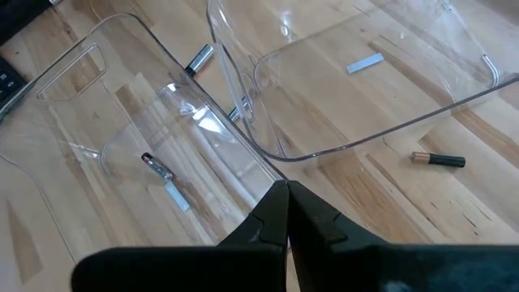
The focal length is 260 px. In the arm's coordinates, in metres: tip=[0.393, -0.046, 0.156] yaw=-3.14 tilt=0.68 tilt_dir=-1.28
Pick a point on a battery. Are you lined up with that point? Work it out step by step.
Battery: at (158, 165)
Where the gripper would land if lowered straight down: (313, 210)
Offset right in the image ≈ -0.173 m
Offset up in the image ≈ 0.051 m
Image right, in the arm's axes = (cos(yaw), sin(yaw)) = (cos(-3.14), sin(-3.14)) = (-1.000, -0.002)
Image up, in the arm's axes = (-sin(yaw), cos(yaw)) = (0.002, -1.000)
Move = offset right × image right + offset up × image up = -0.173 × (-1.000, -0.002) + 0.051 × (0.002, -1.000) = (0.173, -0.051) m
Target = tip + move = (0.393, -0.046) + (0.173, -0.051) = (0.566, -0.097) m
Distance to move = √(0.173² + (-0.051)²) = 0.180 m
Lined up (within 0.02 m)? 0.180 ≥ 0.02, so no
